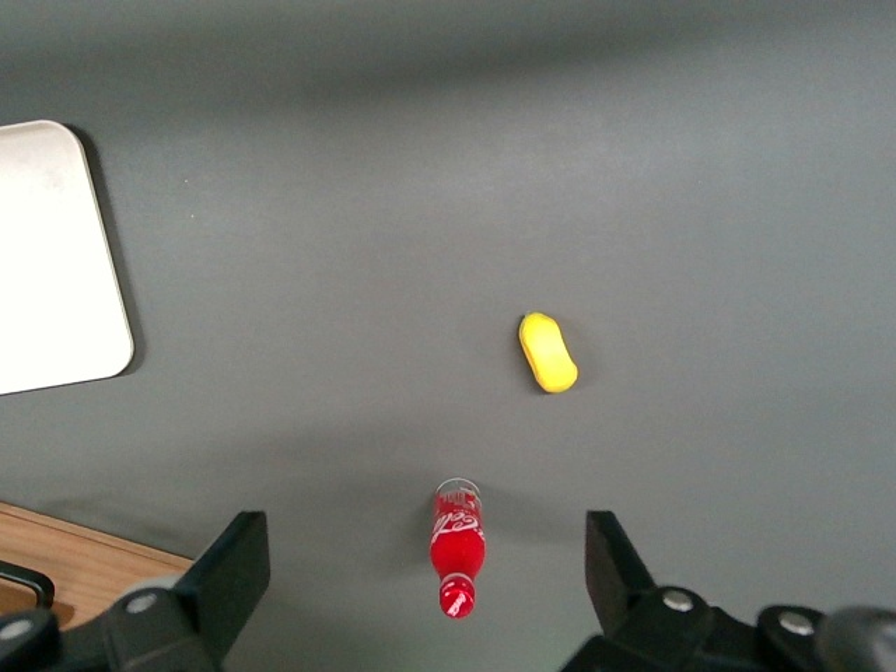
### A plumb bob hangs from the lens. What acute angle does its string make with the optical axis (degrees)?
8°

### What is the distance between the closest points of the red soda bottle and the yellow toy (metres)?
0.135 m

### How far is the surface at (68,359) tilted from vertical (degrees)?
89°

